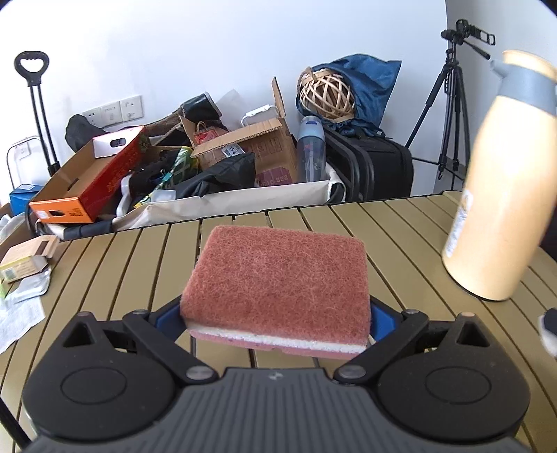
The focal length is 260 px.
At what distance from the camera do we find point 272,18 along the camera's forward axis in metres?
0.707

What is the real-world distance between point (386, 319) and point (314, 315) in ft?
0.109

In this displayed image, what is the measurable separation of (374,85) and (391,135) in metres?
0.348

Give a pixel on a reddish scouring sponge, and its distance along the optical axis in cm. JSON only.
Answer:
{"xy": [279, 288], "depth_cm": 12.5}

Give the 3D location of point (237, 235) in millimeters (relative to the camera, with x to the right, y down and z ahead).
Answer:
(-24, 1, 155)

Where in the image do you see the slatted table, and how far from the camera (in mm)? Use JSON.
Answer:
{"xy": [104, 279], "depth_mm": 334}

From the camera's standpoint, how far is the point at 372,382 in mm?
57

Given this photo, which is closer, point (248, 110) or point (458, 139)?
point (248, 110)

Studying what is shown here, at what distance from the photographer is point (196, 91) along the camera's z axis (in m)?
0.811

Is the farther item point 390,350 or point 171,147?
point 171,147

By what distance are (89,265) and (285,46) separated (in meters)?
0.916

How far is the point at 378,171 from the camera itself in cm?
67.9

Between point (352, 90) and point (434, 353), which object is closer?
point (434, 353)

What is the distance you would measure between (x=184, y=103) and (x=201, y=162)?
0.268m

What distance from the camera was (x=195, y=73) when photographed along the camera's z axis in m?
0.773

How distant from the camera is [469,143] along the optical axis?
697 millimetres

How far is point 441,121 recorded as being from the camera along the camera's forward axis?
1062 mm

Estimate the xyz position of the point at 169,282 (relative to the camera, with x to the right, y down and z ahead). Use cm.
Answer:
(-14.8, 6.8, 33.0)

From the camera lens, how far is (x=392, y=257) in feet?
1.164
